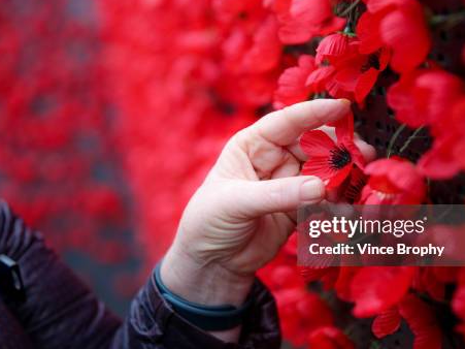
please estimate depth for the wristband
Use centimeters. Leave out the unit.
64.5

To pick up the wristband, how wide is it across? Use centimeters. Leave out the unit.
1.6

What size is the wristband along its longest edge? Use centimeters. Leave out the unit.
6.9

